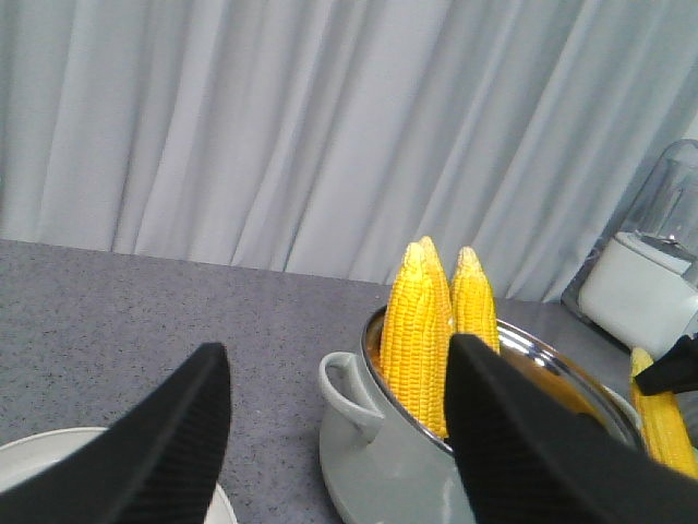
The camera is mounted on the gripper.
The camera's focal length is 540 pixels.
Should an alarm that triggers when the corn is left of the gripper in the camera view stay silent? yes
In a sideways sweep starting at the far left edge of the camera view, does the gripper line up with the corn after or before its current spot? after
